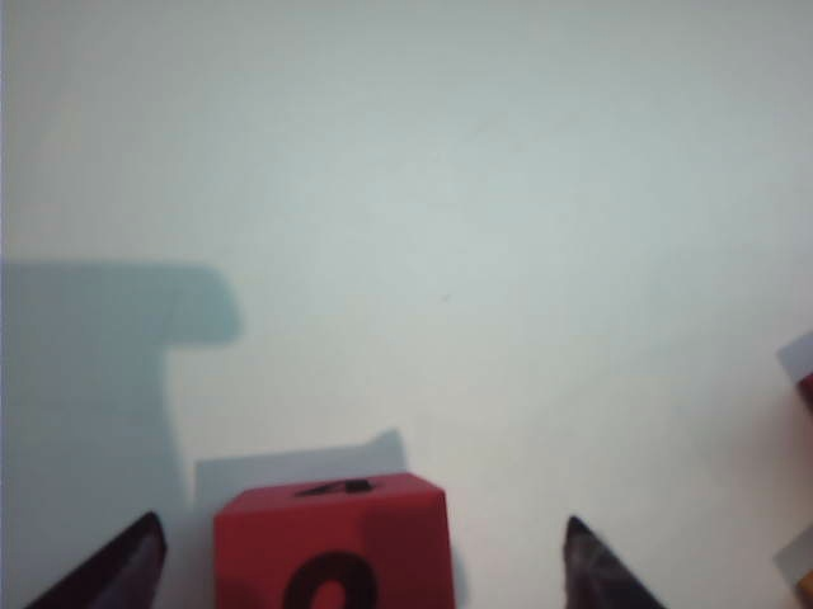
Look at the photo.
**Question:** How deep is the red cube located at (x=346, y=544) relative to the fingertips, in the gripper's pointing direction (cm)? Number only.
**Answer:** 1.9

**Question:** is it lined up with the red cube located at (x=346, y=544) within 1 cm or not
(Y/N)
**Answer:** N

